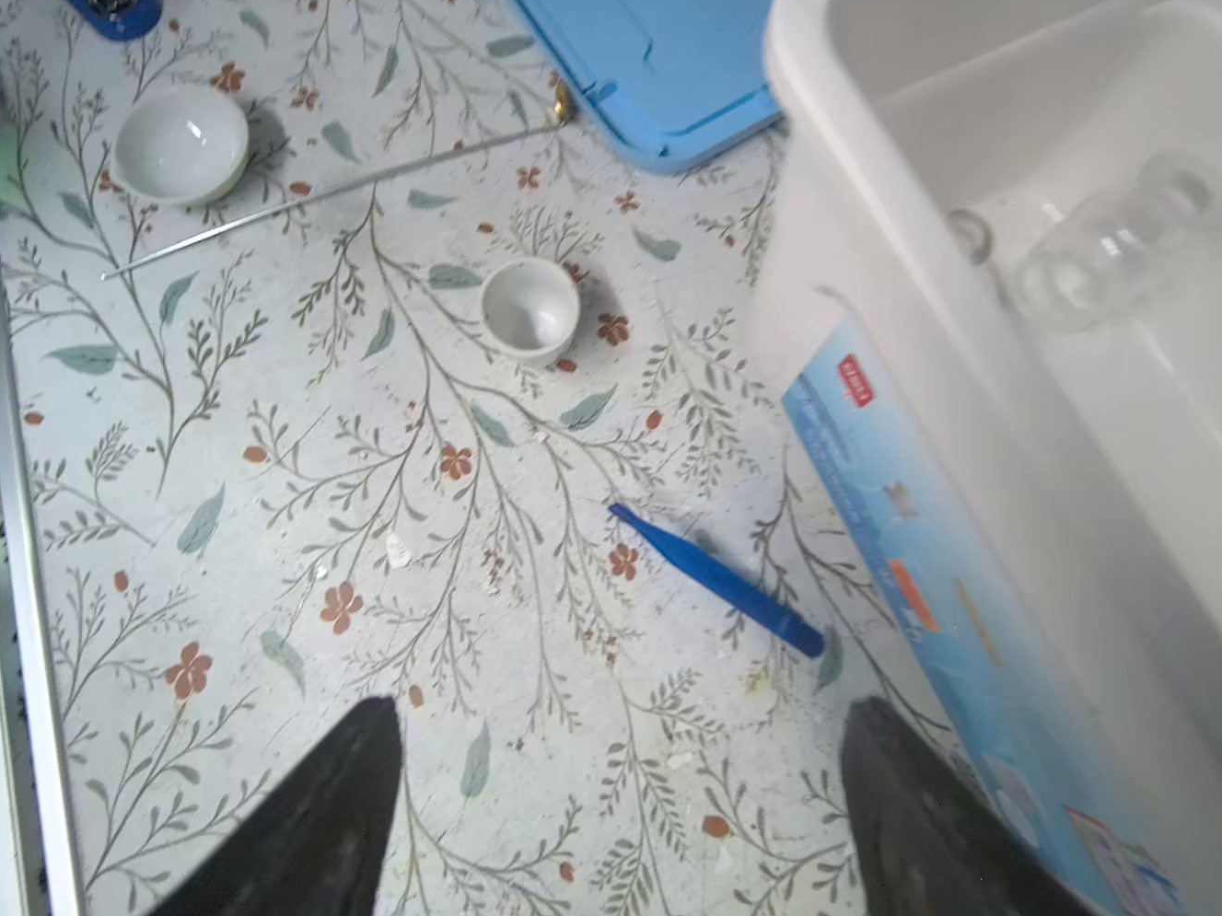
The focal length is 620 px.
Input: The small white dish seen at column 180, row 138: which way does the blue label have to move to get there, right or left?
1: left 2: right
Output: 1
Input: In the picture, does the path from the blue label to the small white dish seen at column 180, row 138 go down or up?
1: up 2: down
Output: 1
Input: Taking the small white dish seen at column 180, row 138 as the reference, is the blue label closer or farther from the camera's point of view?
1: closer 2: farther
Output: 1
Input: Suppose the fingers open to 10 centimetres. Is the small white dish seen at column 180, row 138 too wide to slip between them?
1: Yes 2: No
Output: 2
